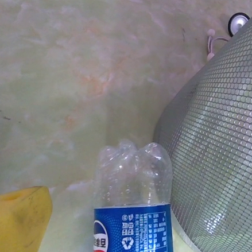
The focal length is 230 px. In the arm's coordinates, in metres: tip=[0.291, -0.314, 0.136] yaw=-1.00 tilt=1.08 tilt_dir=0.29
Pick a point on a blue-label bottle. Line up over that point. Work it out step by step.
Blue-label bottle: at (133, 206)
Spot straight below the gripper: (114, 202)
Gap right in the picture ~ 0.011 m
Gap up in the picture ~ -0.001 m
Picture right, in the arm's axes = (cos(yaw), sin(yaw)) = (cos(-1.00), sin(-1.00)) = (0.540, -0.841)
Picture up, in the arm's axes = (-sin(yaw), cos(yaw)) = (0.841, 0.540)
Move = gap right * picture right + gap up * picture up = 0.011 * (0.540, -0.841) + (-0.001) * (0.841, 0.540) = (0.005, -0.010) m
Goal = tip + move = (0.291, -0.314) + (0.005, -0.010) = (0.296, -0.324) m
Length of the move = sqrt(0.005**2 + (-0.010)**2) = 0.011 m
Lined up to begin with (within 0.02 m)? 0.011 < 0.02, so yes
